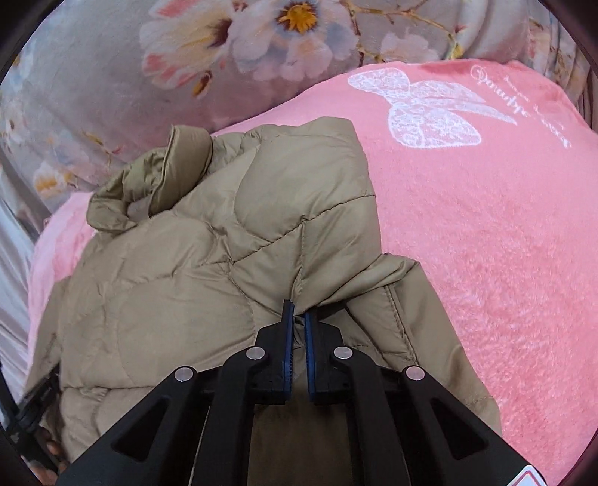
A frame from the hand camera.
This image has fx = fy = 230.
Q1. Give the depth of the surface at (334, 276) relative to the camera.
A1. 98 millimetres from the camera.

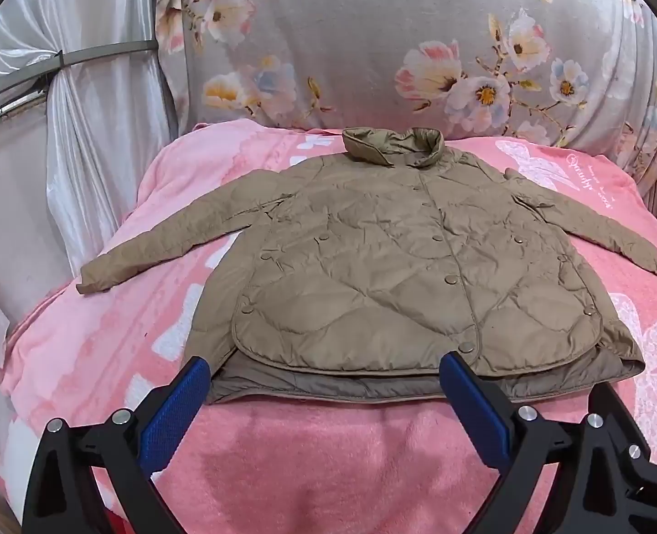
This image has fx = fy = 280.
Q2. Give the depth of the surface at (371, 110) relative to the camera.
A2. 679 millimetres from the camera.

